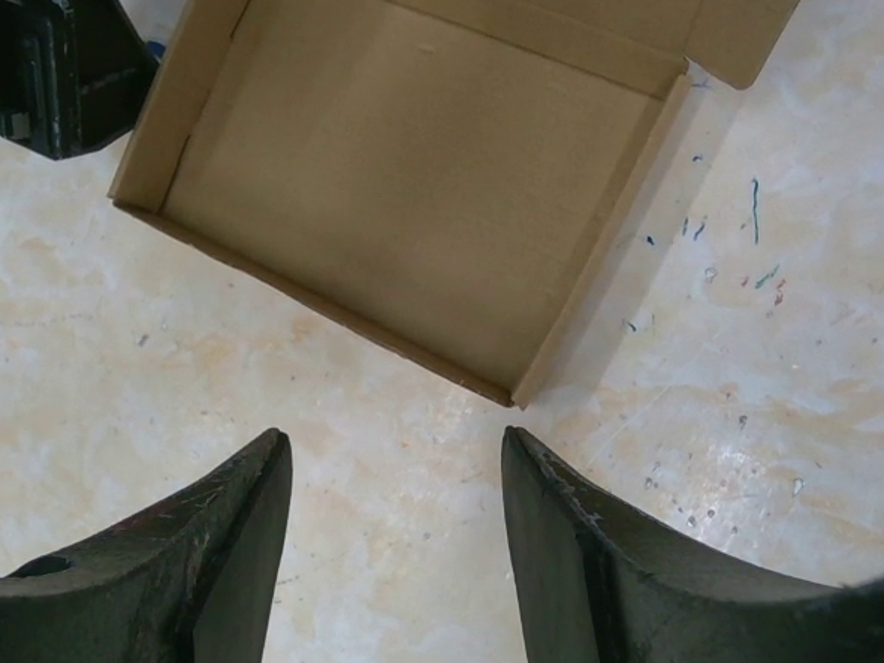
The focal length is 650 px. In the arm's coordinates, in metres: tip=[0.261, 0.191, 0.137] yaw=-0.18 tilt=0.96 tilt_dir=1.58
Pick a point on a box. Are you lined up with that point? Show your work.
Box: pixel (392, 147)
Where the gripper would land if lowered vertically: (479, 423)
Offset right in the image ≈ -0.037 m
Offset up in the image ≈ 0.117 m
Image right, in the arm's axes = (cos(yaw), sin(yaw)) = (cos(-0.18), sin(-0.18)) = (0.984, -0.179)
Image up, in the arm's axes = (-sin(yaw), cos(yaw)) = (0.179, 0.984)
Move = offset right × image right + offset up × image up = -0.037 × (0.984, -0.179) + 0.117 × (0.179, 0.984) = (-0.015, 0.122) m
New position = tip + move = (0.261, 0.191) + (-0.015, 0.122) = (0.246, 0.313) m
Distance to move = √((-0.015)² + 0.122²) = 0.123 m
Lined up (within 0.02 m)? 0.123 ≥ 0.02, so no
